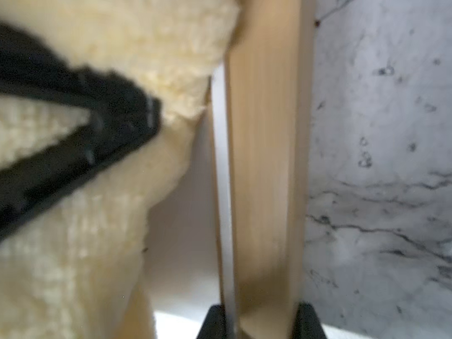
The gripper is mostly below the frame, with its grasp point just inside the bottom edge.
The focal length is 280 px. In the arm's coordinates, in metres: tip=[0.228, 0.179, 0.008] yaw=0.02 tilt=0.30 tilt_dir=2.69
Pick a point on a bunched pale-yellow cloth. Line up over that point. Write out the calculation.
Bunched pale-yellow cloth: pixel (44, 267)
Where the gripper would land: (264, 326)
Gap right in the image ≈ -0.033 m
Gap up in the image ≈ 0.044 m
Image right, in the arm's axes = (cos(yaw), sin(yaw)) = (cos(0.02), sin(0.02)) = (1.000, 0.020)
Image up, in the arm's axes = (-sin(yaw), cos(yaw)) = (-0.020, 1.000)
Move = gap right * image right + gap up * image up = -0.033 * (1.000, 0.020) + 0.044 * (-0.020, 1.000) = (-0.034, 0.043) m
Target = tip + move = (0.228, 0.179) + (-0.034, 0.043) = (0.194, 0.222) m
Distance to move = sqrt((-0.034)^2 + 0.043^2) = 0.055 m
Lined up to begin with (within 0.02 m)? 0.055 >= 0.02, so no
